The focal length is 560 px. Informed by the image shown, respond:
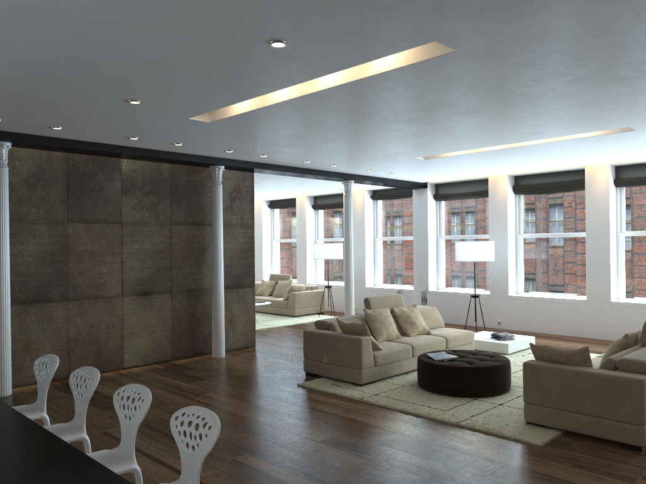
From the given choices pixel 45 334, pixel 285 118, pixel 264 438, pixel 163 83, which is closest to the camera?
pixel 163 83

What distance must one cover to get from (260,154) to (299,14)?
4.88 m

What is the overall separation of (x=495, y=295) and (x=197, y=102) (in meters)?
7.76

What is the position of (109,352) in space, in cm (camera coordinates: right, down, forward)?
(-287, 149, 753)

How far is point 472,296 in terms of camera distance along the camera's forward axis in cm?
1024

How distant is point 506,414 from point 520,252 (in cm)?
612

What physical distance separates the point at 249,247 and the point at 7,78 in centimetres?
521

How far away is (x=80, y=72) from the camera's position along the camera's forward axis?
4.20m

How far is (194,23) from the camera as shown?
130 inches

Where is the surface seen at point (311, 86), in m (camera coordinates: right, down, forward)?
(-0.10, -1.35, 4.85)

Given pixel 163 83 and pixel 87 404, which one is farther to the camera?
pixel 163 83

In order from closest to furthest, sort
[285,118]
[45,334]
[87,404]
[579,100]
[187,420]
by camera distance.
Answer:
[187,420]
[87,404]
[579,100]
[285,118]
[45,334]

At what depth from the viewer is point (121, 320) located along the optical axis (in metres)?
7.65

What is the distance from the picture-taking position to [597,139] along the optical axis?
717 cm

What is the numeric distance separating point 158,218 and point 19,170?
1903 mm

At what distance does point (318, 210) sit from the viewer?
15.0 metres

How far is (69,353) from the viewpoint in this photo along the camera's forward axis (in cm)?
716

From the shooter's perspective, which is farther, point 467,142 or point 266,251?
point 266,251

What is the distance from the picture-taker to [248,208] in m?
9.20

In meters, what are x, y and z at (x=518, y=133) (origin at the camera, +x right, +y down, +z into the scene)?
(2.35, -1.30, 6.74)

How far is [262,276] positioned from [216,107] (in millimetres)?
11081

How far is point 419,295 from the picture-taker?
40.2 feet

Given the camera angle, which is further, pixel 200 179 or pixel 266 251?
pixel 266 251
